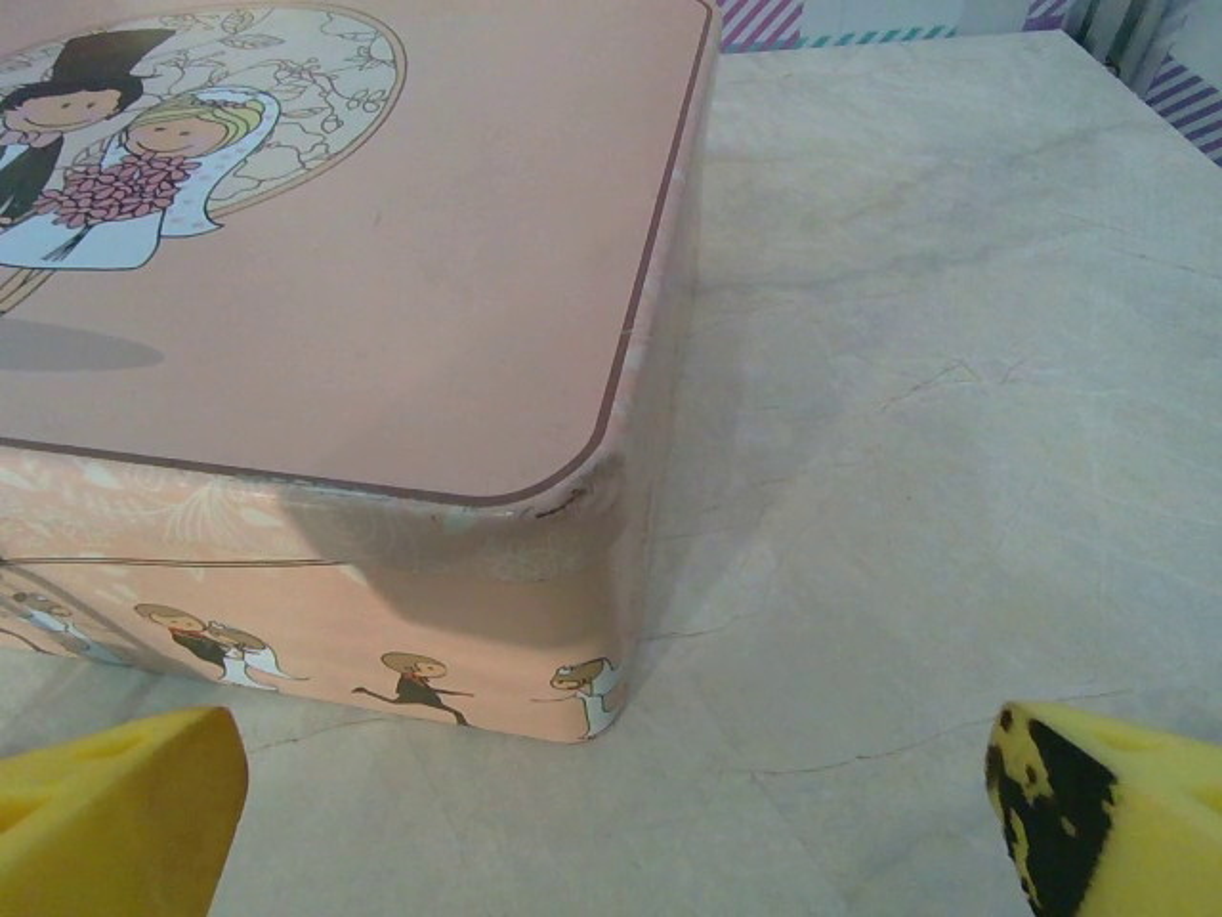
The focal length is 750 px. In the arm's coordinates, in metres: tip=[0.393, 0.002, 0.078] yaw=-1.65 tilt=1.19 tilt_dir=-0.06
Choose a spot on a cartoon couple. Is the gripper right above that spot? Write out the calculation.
Cartoon couple: pixel (155, 180)
Spot straight below the gripper: (624, 878)
Offset right in the image ~ -0.093 m
Offset up in the image ~ 0.108 m
Image right, in the arm's axes = (cos(yaw), sin(yaw)) = (cos(-1.65), sin(-1.65)) = (-0.079, -0.997)
Image up, in the arm's axes = (-sin(yaw), cos(yaw)) = (0.997, -0.079)
Move = offset right * image right + offset up * image up = -0.093 * (-0.079, -0.997) + 0.108 * (0.997, -0.079) = (0.115, 0.084) m
New position = tip + move = (0.393, 0.002) + (0.115, 0.084) = (0.508, 0.086) m
Distance to move = sqrt(0.115**2 + 0.084**2) = 0.142 m
Lined up (within 0.02 m)? 0.142 >= 0.02, so no
